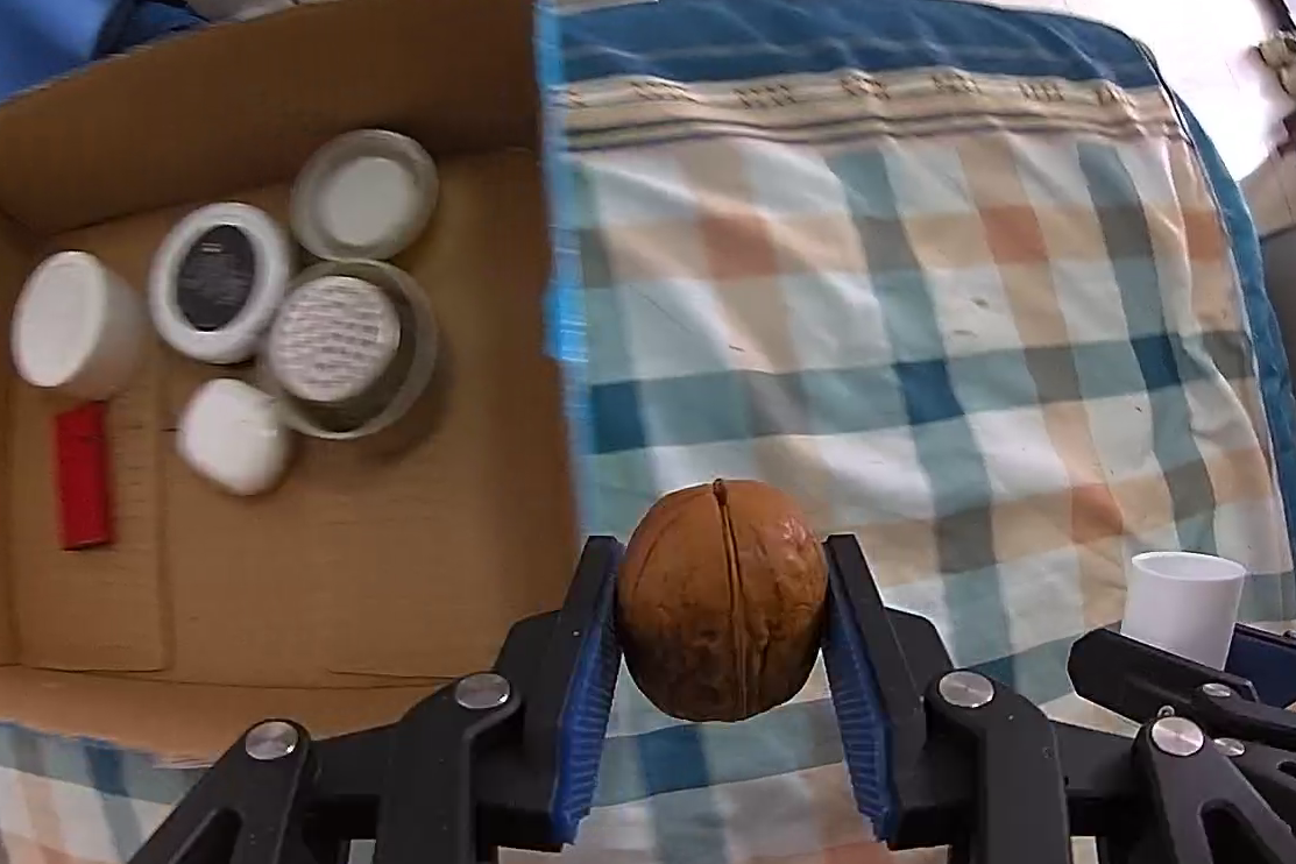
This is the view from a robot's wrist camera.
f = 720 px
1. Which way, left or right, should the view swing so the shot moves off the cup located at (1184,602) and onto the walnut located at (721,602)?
left
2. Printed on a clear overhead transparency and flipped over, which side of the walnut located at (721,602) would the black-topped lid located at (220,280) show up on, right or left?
right
